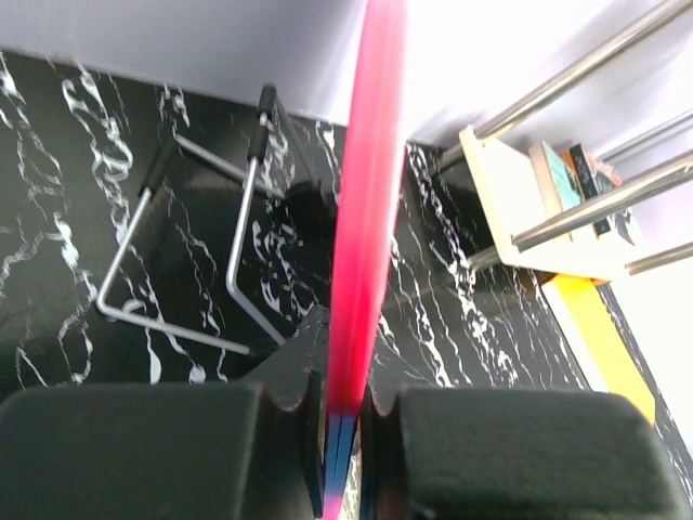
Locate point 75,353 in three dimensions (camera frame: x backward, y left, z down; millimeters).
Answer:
(-238, 155, 51)

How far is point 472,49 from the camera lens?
1.442ft

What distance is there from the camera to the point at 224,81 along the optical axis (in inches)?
14.72

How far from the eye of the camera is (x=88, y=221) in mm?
269

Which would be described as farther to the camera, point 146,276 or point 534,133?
point 534,133

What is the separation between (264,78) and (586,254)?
53.8cm

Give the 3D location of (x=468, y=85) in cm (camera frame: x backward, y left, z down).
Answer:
(-50.5, -14.5, -21.5)

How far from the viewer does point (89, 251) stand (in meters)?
0.263

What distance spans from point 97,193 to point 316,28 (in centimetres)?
21.8

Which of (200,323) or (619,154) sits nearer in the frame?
(200,323)

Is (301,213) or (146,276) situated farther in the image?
(301,213)

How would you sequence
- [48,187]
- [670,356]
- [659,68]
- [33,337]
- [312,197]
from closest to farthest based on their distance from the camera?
[33,337] < [48,187] < [312,197] < [659,68] < [670,356]

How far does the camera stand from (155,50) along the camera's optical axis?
0.319 meters

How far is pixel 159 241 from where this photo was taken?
0.971ft

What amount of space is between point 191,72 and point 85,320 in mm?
220

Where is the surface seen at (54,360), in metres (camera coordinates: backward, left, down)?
(-0.230, 0.162, 0.053)

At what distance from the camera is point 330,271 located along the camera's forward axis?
1.296 ft

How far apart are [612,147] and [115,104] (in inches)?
39.72

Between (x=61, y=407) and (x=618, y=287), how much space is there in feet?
3.747

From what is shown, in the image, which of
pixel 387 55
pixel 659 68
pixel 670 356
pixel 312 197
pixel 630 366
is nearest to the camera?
pixel 387 55

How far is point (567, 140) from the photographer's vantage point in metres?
0.795

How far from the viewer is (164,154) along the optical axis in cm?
32.1

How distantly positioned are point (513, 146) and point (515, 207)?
0.195 metres
